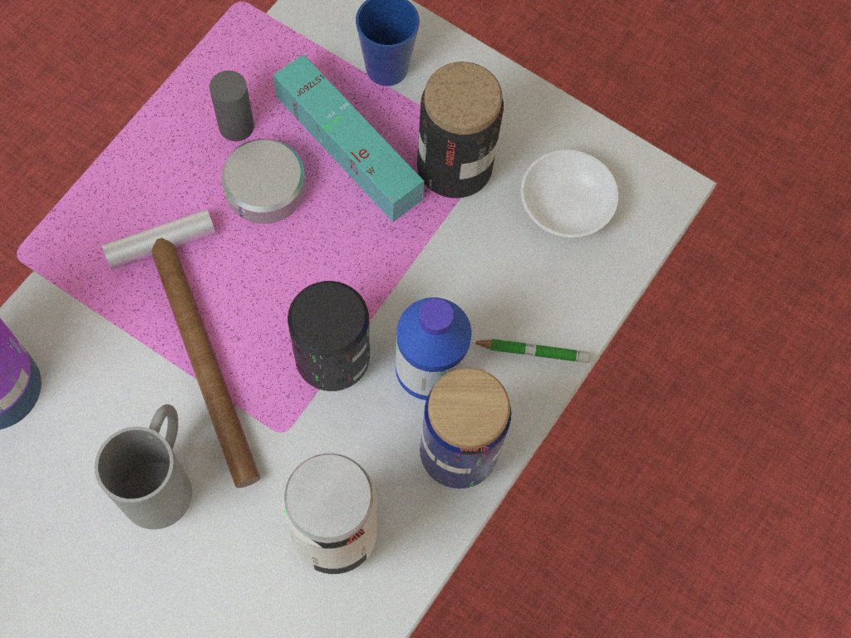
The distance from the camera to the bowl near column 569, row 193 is one hundred twenty-seven centimetres.
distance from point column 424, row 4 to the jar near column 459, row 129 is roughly one hundred twenty-seven centimetres
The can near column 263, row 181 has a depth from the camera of one hundred twenty-two centimetres.
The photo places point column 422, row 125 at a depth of one hundred seventeen centimetres.
